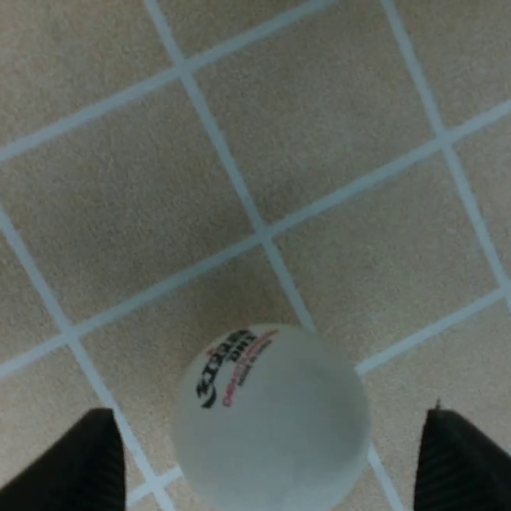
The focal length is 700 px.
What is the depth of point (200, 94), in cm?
15.2
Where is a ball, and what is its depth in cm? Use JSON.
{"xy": [271, 416], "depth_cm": 12.7}
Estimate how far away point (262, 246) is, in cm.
15.8
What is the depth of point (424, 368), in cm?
17.0
